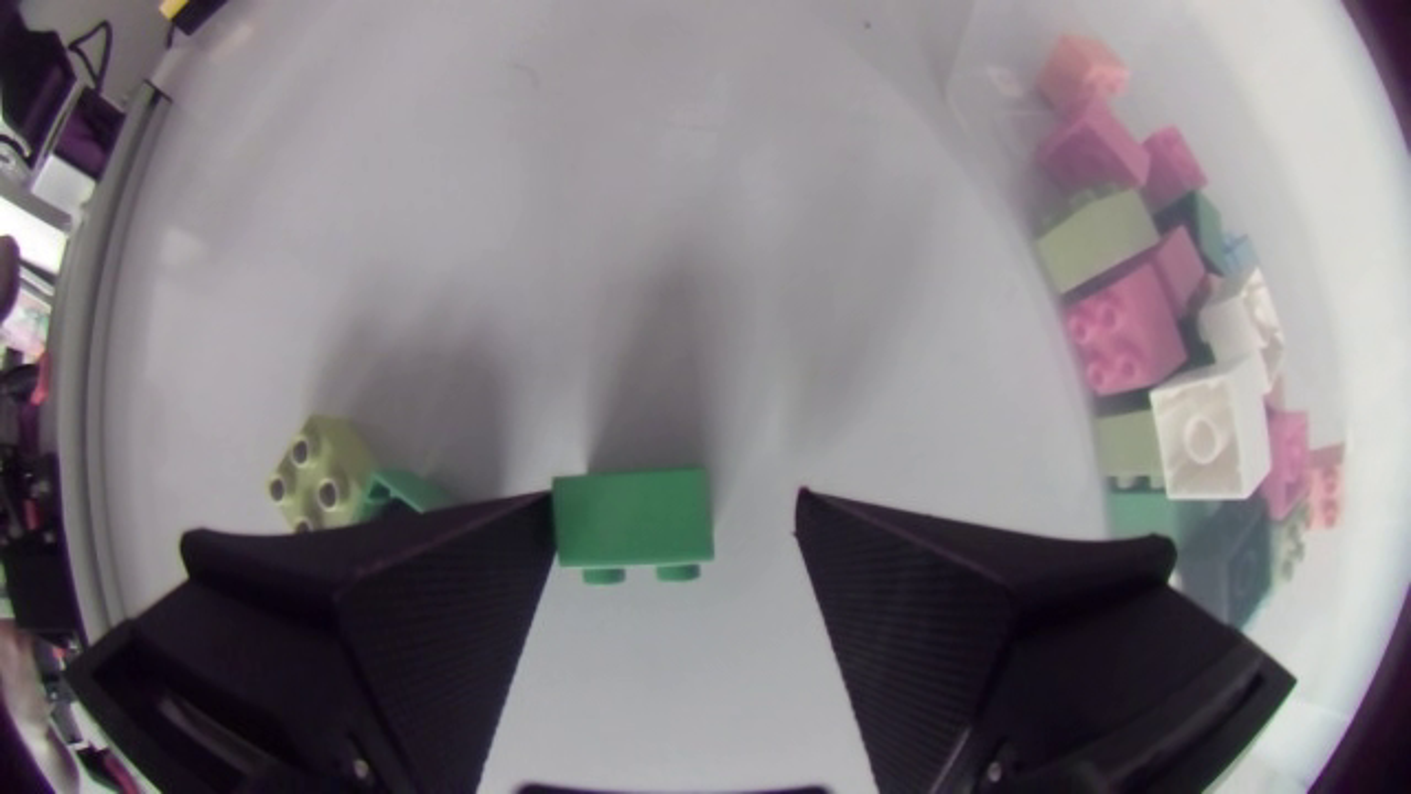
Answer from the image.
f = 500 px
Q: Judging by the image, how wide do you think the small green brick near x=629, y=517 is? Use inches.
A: 0.7 in
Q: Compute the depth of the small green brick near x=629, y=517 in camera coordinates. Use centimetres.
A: 9.5 cm
